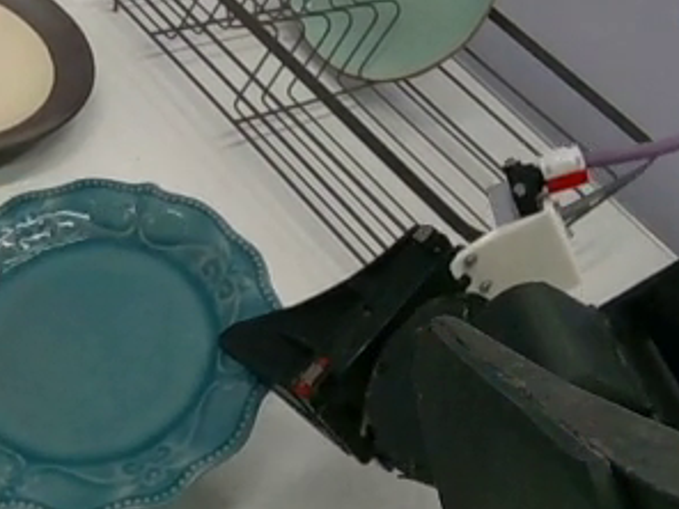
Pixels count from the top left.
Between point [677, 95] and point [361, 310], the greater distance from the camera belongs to point [677, 95].
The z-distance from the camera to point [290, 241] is 62 centimeters.
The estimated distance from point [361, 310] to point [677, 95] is 55 centimeters.
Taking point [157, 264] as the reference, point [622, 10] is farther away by 36 centimeters.
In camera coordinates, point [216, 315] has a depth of 48 centimeters.
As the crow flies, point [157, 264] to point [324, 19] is 37 centimeters.
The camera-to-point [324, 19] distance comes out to 78 centimeters.
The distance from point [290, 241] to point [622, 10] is 43 centimeters.
